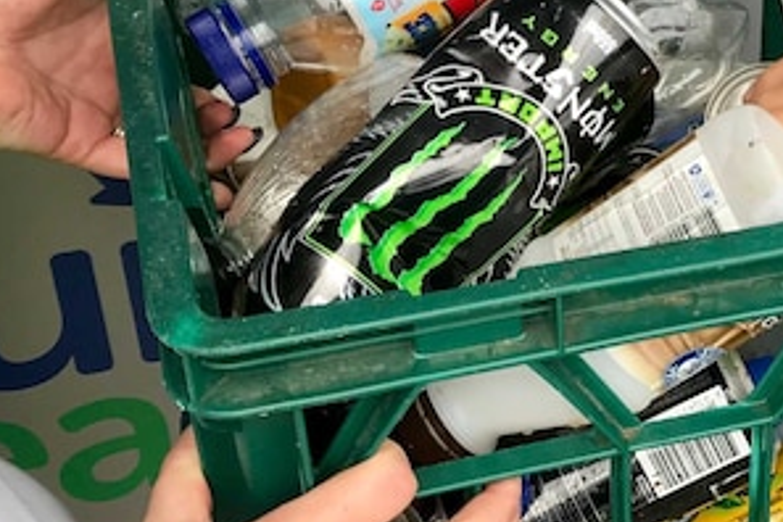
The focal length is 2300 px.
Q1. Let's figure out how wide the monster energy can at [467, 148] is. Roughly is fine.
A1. 0.06 m

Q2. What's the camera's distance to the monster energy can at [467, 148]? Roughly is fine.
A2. 0.74 m

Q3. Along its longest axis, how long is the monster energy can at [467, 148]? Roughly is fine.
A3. 0.16 m

